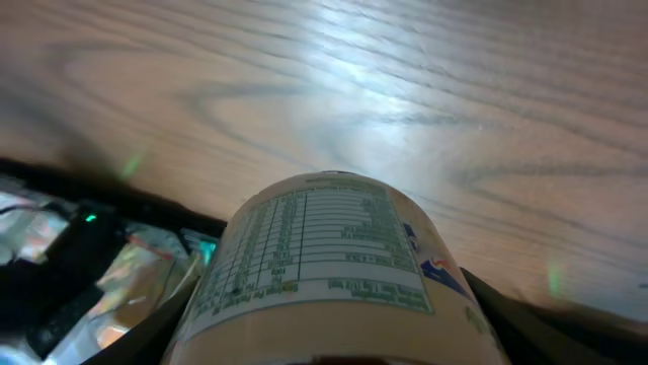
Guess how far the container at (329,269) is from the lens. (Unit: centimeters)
Depth: 6.0 cm.
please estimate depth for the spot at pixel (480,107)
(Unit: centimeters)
Depth: 17.1 cm.
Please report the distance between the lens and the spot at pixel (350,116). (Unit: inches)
I'd say 7.8 in.
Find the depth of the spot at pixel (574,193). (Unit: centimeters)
Roughly 19.7 cm.
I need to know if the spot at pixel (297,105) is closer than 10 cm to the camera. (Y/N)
N
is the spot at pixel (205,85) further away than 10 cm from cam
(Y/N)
Y
